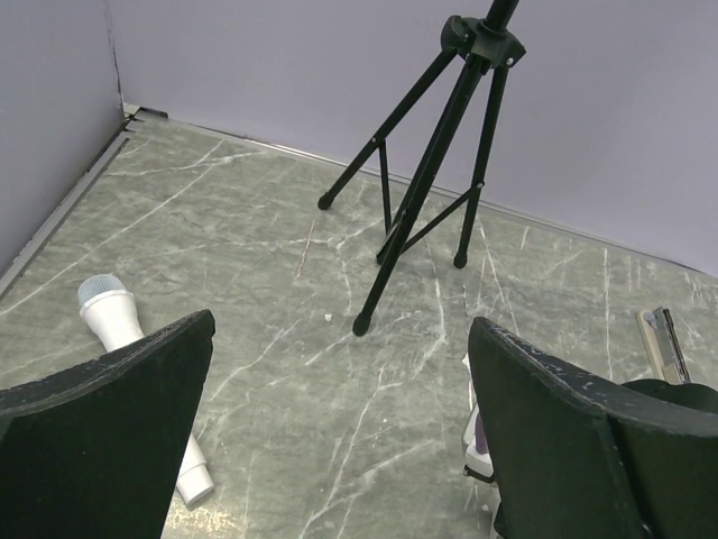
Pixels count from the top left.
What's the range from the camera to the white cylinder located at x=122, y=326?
41.0 cm
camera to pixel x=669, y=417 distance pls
6.6 cm
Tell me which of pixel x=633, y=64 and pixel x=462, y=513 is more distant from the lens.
pixel x=633, y=64
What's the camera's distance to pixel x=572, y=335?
60.7 cm
